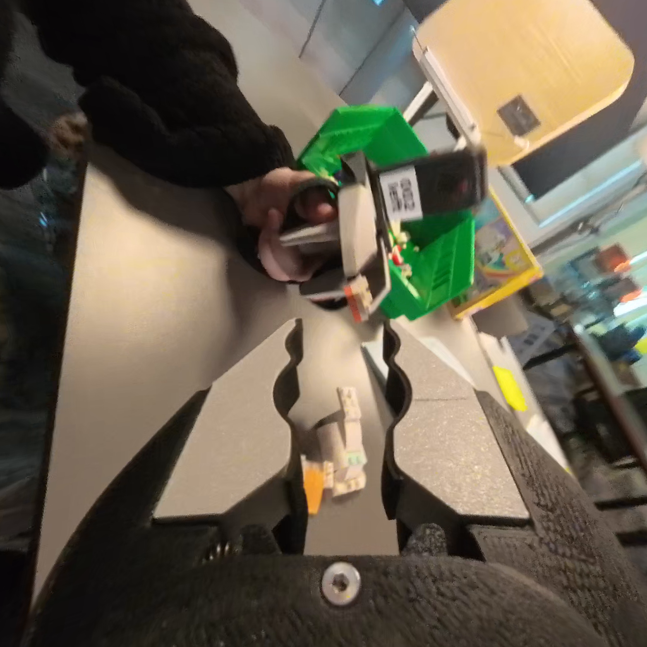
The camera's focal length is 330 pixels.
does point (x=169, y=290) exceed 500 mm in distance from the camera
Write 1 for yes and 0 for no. 0
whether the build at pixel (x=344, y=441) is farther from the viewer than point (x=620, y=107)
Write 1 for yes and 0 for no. 0
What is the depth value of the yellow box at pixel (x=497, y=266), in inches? Roughly 20.4 in
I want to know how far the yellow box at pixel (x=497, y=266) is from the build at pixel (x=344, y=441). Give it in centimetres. Roughly 42.4 cm
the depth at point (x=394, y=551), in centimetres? Roughly 23.0 cm
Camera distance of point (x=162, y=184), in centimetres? Roughly 27.5 cm
